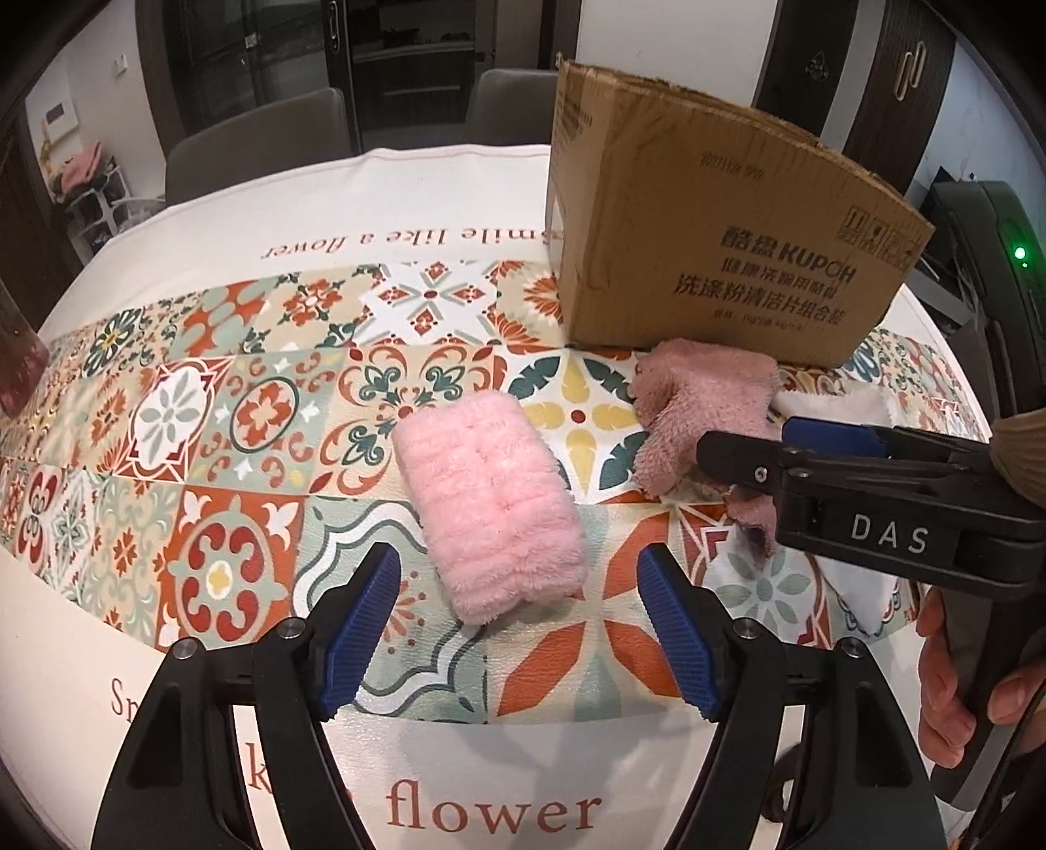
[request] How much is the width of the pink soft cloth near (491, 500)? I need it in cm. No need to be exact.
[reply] 5 cm
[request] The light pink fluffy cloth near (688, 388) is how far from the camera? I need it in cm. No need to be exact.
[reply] 16 cm
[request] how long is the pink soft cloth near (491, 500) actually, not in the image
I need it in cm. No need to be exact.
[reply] 8 cm
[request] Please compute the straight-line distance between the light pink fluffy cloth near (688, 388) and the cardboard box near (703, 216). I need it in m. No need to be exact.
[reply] 0.08 m
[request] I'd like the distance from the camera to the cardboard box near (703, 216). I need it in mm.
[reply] 149 mm
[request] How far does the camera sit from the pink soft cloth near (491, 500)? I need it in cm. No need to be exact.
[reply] 14 cm
